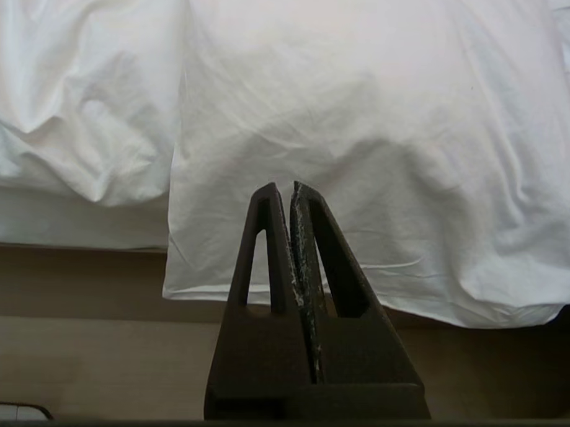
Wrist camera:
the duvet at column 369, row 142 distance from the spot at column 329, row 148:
31 mm
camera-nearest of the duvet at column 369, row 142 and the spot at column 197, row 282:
The duvet at column 369, row 142
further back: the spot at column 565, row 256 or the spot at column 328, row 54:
The spot at column 565, row 256
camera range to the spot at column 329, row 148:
318 mm
